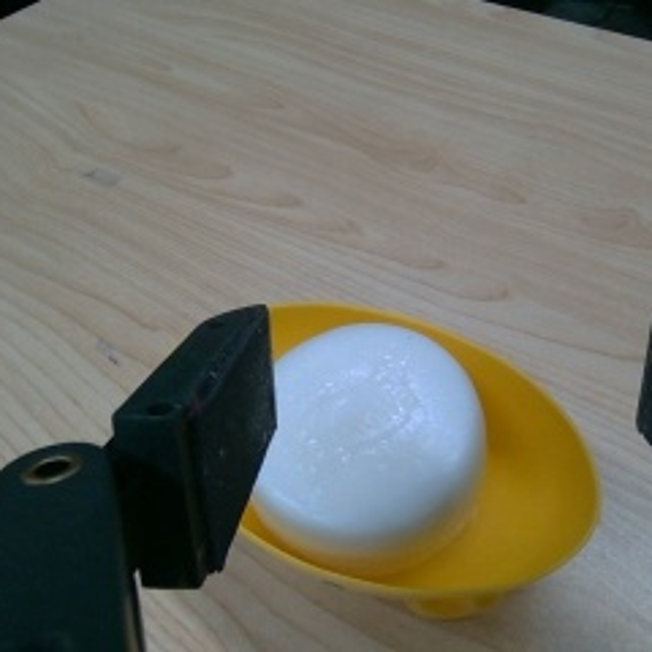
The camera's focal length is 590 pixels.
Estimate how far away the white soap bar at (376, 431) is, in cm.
15.5
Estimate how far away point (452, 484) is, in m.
0.141
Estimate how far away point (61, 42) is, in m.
0.417
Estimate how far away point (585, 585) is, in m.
0.181
